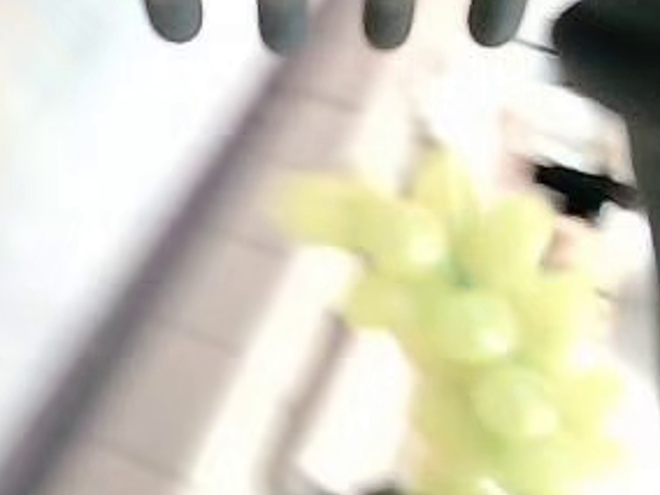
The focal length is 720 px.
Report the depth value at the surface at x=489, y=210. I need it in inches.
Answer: Roughly 7.6 in from the viewpoint.
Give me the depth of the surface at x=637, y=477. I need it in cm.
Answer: About 20.7 cm from the camera.
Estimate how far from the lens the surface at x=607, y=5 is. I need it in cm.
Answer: Estimated at 6.8 cm.
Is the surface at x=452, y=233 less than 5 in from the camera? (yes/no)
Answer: no
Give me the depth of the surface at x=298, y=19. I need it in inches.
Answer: 8.5 in.
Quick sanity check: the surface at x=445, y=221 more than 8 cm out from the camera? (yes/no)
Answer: yes
